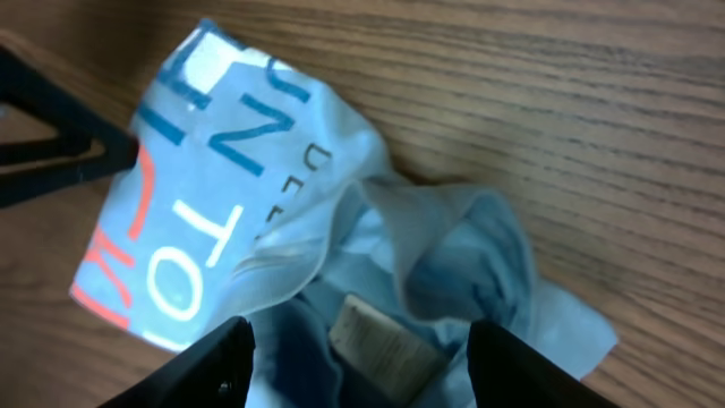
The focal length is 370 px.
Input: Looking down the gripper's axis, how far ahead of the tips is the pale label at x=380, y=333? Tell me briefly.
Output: 0.037 metres along the approach axis.
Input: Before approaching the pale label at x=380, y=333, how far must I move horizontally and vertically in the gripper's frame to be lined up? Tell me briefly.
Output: It's 0.008 metres to the right and 0.034 metres down.
